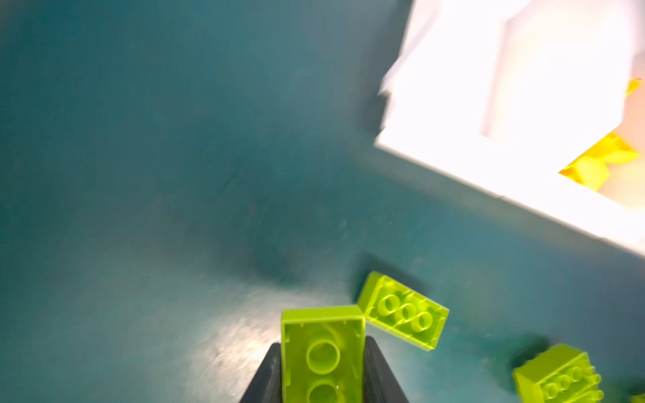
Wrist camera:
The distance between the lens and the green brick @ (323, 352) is 8.2 centimeters.
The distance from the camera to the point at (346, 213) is 18.6 centimeters.
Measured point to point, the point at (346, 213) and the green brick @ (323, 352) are 11.7 centimeters apart.
